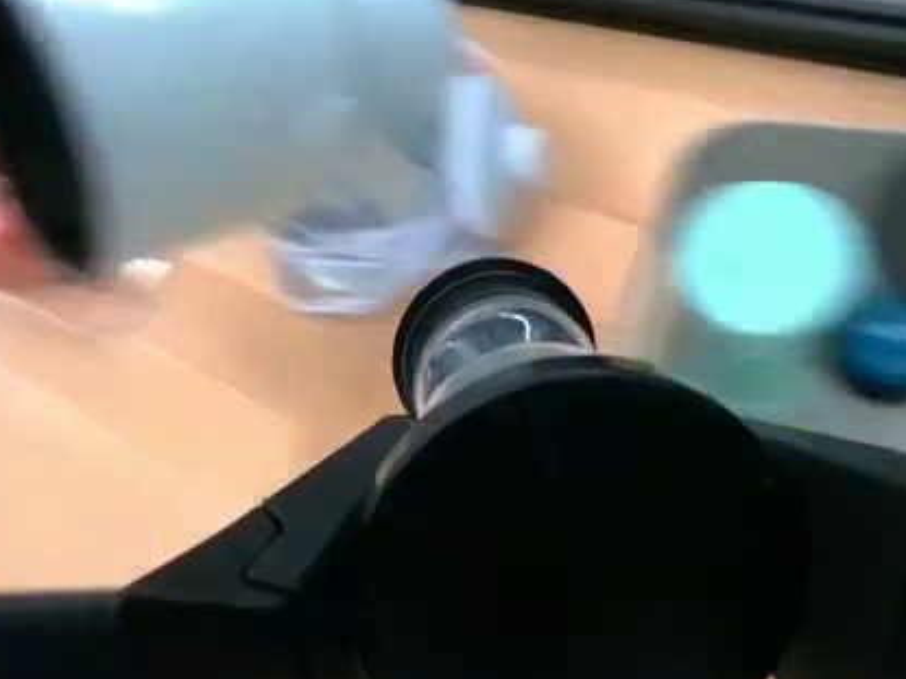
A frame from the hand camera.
(1) Which way would a fan aimed from the short black cylinder at pixel (564, 527) at the teal round cap at pixel (771, 254) push the air, right or left as seen by the camera?
Solution: right
(2) If a tracker's offset is estimated x minus true x (rightward positive), and it put the estimate on the teal round cap at pixel (771, 254) when the truth was the short black cylinder at pixel (564, 527), is the offset negative or positive?
Solution: positive
